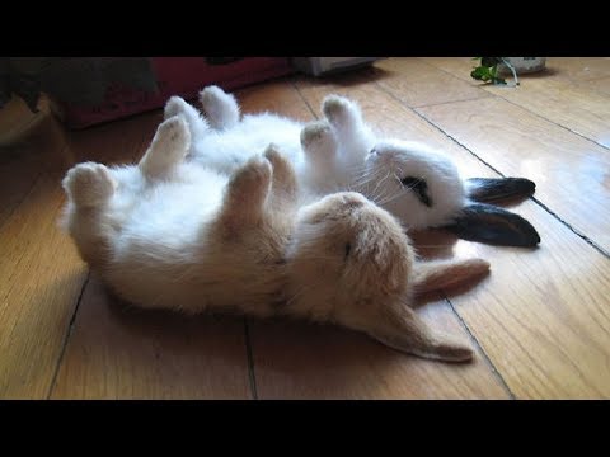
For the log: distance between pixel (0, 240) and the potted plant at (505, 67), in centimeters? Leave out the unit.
61.7

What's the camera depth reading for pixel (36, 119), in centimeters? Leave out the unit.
82.0

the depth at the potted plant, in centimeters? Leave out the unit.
89.3

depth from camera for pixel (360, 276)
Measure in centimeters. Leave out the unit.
42.1

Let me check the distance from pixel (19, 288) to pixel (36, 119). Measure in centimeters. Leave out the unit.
38.5

